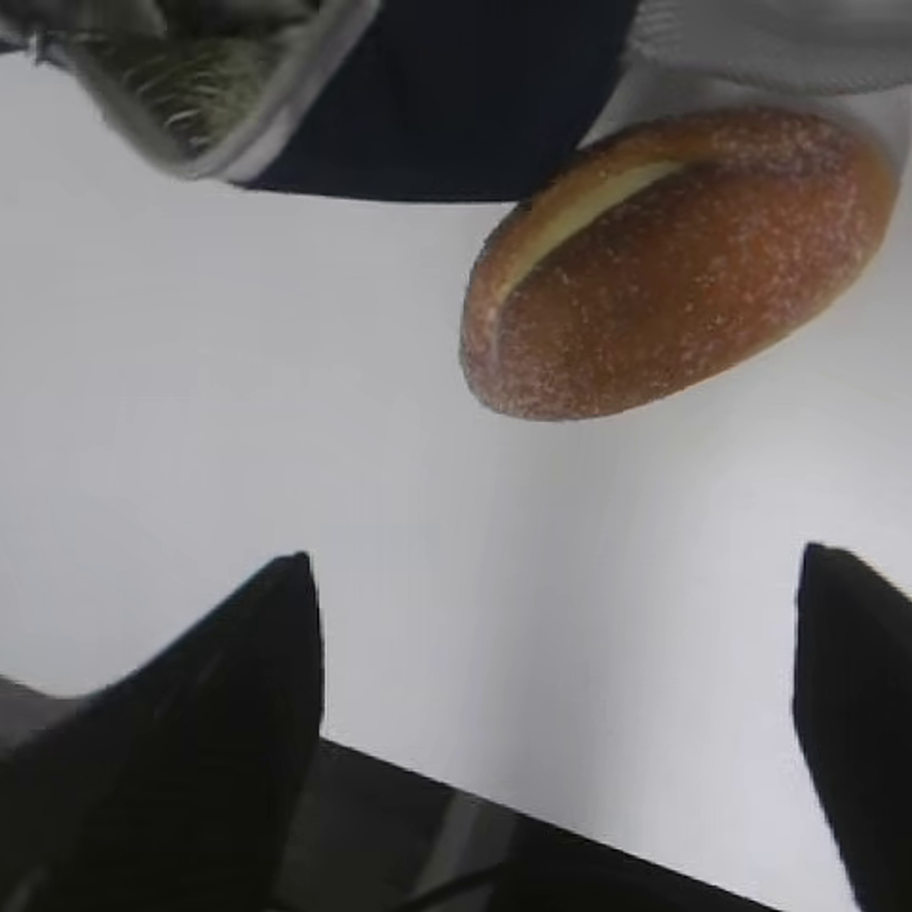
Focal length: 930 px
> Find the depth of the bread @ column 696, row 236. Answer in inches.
8.0
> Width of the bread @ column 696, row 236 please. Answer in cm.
6.0
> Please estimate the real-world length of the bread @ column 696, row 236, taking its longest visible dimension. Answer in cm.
11.1
